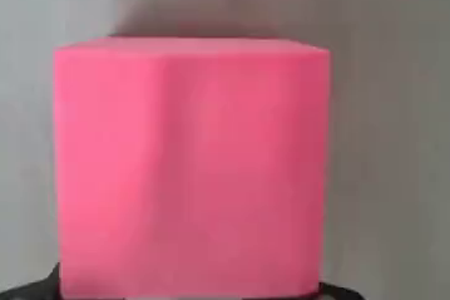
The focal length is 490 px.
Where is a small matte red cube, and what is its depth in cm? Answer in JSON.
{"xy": [191, 141], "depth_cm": 10.1}
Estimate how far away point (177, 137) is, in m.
0.101
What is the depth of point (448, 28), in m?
0.169
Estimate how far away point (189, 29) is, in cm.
16.3
